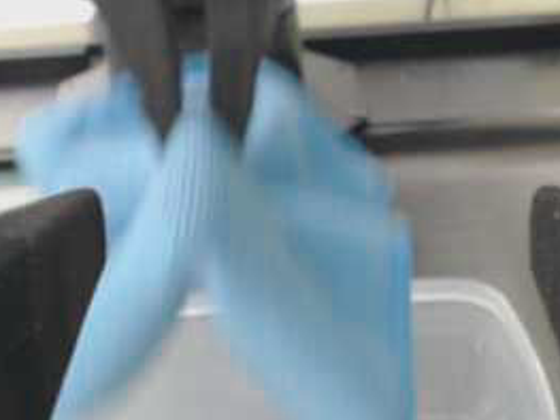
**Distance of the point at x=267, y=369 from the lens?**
~317 mm

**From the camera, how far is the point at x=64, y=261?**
~157 mm

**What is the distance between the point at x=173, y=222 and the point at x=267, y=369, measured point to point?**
~40 mm

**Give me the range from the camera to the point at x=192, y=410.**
~572 mm

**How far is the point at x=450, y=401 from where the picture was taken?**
~572 mm

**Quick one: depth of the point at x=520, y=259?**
~696 mm

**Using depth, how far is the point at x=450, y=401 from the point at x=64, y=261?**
~432 mm

